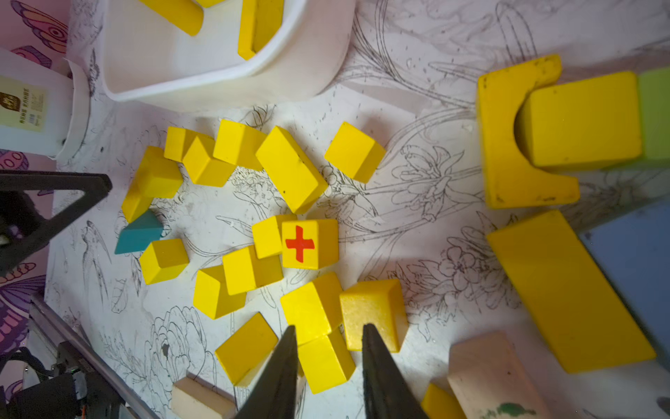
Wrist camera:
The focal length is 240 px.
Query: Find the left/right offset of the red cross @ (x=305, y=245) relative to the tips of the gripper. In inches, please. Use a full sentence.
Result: Laterally, the red cross @ (x=305, y=245) lies away from the gripper tips by 0.6 in left.
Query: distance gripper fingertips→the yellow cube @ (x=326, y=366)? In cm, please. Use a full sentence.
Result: The distance from the fingertips to the yellow cube @ (x=326, y=366) is 7.7 cm.
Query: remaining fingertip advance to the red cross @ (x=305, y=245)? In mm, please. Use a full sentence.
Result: Depth-wise, along the approach, the red cross @ (x=305, y=245) lies in front of the fingers by 60 mm.
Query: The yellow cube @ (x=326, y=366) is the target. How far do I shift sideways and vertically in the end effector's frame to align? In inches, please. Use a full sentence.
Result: The in-plane displacement from the gripper axis to the yellow cube @ (x=326, y=366) amounts to 0.1 in left and 2.8 in down.
